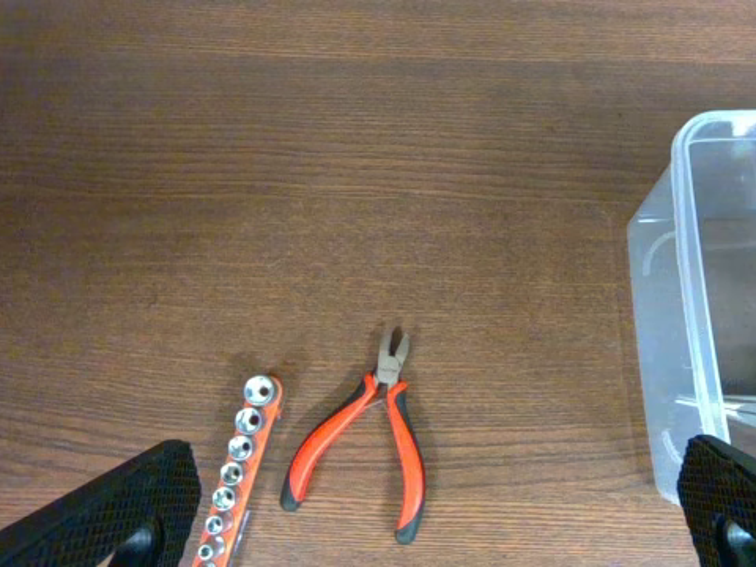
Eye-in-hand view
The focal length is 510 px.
Quick one: tapping the red-handled pliers at (383, 378) to move it nearer the orange socket rail at (257, 416). right or left side, as seen in the image? Right.
Turn this photo upside down. Is the gripper then to the right or left of the orange socket rail at (257, 416)? Left.
